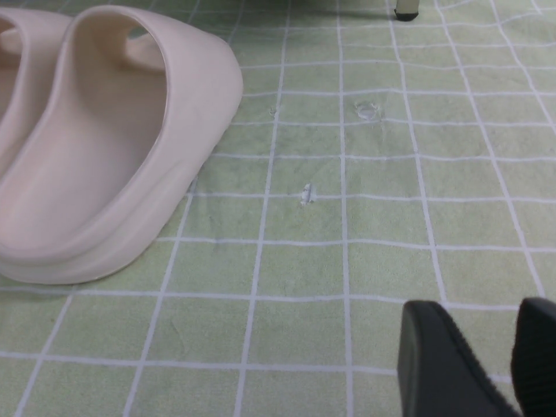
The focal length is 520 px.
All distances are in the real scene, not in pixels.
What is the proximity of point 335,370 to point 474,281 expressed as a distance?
0.281ft

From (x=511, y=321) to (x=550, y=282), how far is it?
3.3cm

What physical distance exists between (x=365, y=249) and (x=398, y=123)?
0.396 feet

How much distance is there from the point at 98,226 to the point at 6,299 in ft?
0.26

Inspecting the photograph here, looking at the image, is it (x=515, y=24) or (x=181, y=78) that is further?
(x=515, y=24)

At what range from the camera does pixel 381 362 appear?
235mm

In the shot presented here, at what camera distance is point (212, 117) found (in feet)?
1.09

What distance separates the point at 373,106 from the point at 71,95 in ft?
0.68

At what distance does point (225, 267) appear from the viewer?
0.944 feet

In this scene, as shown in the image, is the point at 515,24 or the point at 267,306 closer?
the point at 267,306

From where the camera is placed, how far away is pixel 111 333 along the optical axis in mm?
263

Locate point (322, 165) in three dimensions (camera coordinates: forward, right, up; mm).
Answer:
(343, 29, 28)

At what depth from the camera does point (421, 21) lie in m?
0.48

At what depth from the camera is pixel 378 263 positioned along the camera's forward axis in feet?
0.91

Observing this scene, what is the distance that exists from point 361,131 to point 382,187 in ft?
0.20

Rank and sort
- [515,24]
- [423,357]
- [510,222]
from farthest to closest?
[515,24] → [510,222] → [423,357]

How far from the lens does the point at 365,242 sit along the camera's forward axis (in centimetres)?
29.0

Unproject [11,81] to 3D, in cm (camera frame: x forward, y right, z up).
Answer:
(37.1, -18.8, 9.0)

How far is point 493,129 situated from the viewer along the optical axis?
1.153ft

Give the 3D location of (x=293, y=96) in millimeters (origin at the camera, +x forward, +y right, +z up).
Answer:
(409, 12, 87)

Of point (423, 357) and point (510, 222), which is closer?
point (423, 357)

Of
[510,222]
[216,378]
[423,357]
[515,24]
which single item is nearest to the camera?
[423,357]

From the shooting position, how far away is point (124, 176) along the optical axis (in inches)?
12.52
